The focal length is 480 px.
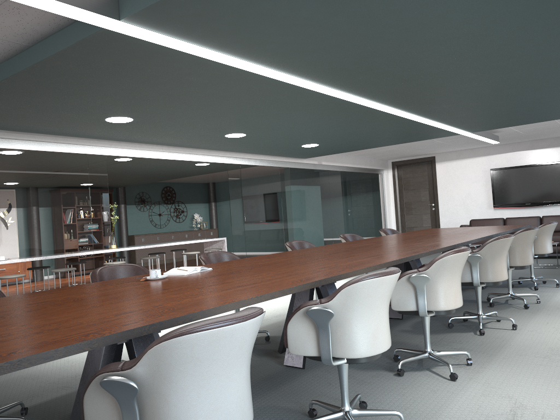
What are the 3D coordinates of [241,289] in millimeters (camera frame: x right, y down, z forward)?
(-174, 359, 2191)

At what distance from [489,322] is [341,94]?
2325 mm

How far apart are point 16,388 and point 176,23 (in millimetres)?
2588

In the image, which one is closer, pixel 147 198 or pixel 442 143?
pixel 442 143

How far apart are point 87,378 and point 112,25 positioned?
167 centimetres

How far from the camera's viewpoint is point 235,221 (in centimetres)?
732

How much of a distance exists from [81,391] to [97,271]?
51.1 inches

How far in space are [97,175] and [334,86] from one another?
309cm

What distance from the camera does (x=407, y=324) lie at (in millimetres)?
4306

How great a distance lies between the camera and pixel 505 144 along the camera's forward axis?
386 inches

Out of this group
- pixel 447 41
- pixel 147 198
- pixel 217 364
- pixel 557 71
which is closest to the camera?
pixel 217 364

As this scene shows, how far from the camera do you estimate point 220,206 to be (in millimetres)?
14864

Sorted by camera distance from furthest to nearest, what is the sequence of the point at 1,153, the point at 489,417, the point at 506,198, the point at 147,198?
the point at 147,198, the point at 506,198, the point at 1,153, the point at 489,417

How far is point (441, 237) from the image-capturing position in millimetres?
4909

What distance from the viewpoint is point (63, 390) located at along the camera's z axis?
123 inches

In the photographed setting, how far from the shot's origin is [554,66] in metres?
3.73

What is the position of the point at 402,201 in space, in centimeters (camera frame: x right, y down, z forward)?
(285, -20, 1129)

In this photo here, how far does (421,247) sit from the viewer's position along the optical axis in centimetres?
385

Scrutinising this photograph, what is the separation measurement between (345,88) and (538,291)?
338cm

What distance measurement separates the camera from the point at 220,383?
52.6 inches

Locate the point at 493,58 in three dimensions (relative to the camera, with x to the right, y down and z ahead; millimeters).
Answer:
(1502, -1064, 3412)

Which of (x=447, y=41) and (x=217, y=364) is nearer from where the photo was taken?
(x=217, y=364)

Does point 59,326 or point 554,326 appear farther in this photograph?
point 554,326
